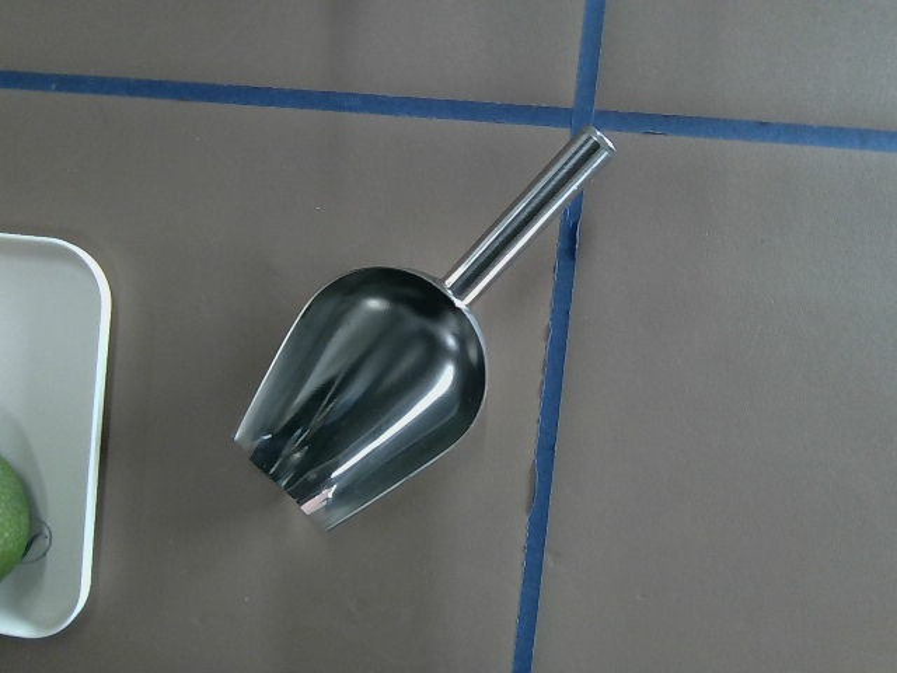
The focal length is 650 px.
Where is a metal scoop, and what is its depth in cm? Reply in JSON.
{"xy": [372, 386], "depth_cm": 31.8}
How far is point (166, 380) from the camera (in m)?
0.359
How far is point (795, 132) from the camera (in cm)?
32.1
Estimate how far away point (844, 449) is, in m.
0.328
